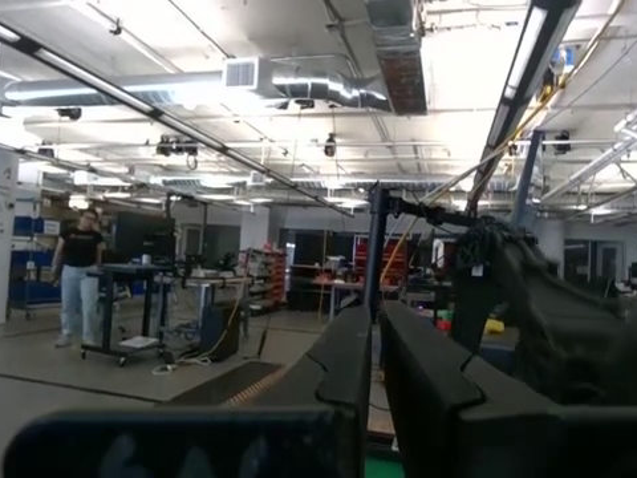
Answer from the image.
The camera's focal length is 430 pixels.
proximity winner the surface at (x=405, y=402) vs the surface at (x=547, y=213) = the surface at (x=405, y=402)
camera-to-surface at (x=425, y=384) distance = 0.2 feet
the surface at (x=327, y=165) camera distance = 20.1 feet
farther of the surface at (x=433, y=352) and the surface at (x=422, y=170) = the surface at (x=422, y=170)
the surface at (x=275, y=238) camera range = 20.6 feet
